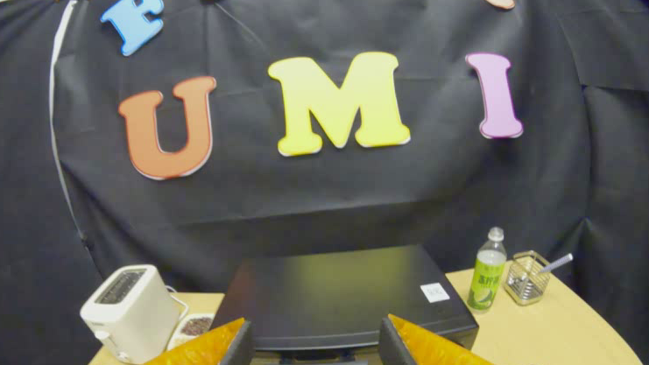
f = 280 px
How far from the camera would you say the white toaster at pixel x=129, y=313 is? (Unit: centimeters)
35.0 cm

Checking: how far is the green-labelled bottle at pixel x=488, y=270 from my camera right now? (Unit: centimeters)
43.7 cm

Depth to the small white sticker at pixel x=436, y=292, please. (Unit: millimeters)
319 mm

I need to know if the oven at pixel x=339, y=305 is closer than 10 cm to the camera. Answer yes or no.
No

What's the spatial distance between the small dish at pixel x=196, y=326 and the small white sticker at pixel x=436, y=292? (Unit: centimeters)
49.9 cm

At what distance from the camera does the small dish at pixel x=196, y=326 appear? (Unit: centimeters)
49.0 cm

